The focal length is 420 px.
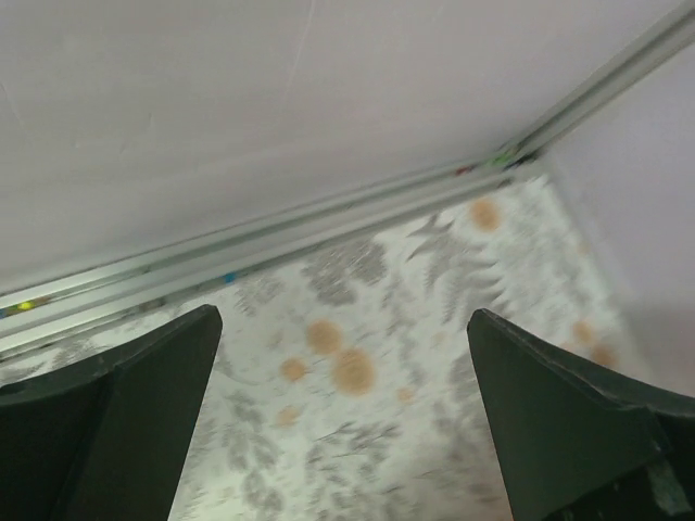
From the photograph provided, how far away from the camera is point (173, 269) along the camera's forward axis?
14.75 inches

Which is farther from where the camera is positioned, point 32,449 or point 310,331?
point 310,331

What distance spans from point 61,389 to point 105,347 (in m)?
0.270

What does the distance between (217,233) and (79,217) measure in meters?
0.141

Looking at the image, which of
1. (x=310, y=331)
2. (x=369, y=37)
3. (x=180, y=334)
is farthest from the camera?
(x=310, y=331)

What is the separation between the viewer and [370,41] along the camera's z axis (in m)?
0.229

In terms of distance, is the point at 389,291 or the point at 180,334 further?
the point at 389,291

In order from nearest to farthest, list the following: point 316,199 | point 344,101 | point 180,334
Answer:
point 180,334, point 344,101, point 316,199

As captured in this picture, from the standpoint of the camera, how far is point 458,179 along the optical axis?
51.3 cm

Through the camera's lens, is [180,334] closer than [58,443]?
No

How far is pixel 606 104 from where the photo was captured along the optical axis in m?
0.475

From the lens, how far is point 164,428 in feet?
0.365

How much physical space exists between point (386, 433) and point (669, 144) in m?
0.416

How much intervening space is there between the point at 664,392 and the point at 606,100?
1.621ft

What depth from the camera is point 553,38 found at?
320 millimetres

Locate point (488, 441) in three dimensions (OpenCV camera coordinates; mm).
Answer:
(131, 167, 400)

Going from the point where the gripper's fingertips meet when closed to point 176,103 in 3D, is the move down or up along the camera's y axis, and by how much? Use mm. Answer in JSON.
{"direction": "up", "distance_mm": 100}

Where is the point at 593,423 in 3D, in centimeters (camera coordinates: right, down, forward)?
(4.2, 2.7, 7.2)

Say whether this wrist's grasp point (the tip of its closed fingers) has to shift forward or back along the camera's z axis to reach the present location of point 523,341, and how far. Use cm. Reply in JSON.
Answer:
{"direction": "back", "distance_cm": 4.0}

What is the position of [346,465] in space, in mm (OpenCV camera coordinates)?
(-3, 165, 349)

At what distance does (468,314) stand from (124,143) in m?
0.342

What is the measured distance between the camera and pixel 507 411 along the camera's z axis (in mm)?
113

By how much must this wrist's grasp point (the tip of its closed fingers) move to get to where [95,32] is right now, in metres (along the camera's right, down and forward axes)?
(-0.090, -0.105, 0.004)

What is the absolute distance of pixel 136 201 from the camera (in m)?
0.285

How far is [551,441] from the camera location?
88mm

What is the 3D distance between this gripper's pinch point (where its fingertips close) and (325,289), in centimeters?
24.0

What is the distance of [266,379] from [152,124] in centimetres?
21.4
